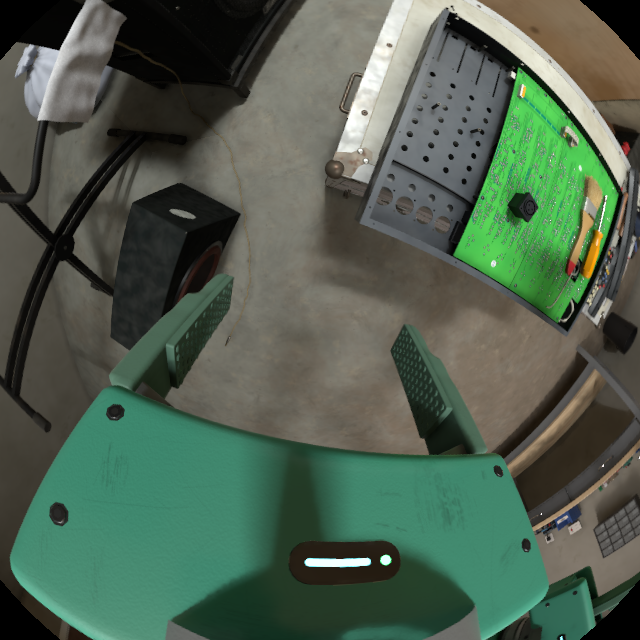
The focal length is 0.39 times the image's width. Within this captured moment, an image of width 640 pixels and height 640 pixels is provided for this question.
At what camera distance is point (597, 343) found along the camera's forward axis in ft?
3.516

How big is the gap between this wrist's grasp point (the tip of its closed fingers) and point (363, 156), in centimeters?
22.3

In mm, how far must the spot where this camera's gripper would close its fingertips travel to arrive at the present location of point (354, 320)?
853

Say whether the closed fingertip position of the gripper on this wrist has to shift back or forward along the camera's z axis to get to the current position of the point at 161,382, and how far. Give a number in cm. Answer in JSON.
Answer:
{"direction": "back", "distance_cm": 7.2}

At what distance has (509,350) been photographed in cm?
107.1

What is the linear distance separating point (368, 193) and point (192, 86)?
3.006 ft

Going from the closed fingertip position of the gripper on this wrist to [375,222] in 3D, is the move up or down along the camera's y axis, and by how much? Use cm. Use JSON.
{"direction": "up", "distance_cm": 9.9}

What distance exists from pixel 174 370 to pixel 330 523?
0.074 meters

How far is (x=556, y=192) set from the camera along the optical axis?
0.678 ft

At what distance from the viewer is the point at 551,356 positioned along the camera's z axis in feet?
3.631

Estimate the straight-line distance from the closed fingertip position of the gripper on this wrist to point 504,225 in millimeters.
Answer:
285

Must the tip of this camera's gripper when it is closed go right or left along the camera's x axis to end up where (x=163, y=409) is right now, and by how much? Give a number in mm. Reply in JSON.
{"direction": "left", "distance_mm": 30}

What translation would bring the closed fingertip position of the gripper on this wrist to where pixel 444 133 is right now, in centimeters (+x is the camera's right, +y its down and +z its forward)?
(15.0, -22.0, 6.5)

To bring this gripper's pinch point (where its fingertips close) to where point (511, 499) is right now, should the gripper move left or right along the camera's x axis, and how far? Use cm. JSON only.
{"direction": "right", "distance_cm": 5.2}

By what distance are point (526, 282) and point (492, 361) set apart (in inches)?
42.20

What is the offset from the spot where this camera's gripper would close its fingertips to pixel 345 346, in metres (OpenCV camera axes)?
(0.110, 0.115, 0.904)

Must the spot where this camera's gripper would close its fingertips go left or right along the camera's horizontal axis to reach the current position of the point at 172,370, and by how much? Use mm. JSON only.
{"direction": "left", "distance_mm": 53}

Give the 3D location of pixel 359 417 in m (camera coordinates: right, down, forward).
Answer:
(0.218, 0.538, 1.287)

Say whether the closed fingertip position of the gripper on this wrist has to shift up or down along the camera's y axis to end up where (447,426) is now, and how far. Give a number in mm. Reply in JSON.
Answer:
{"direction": "down", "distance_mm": 46}

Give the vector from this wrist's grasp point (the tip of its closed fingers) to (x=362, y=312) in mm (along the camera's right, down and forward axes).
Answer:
(169, -27, 824)
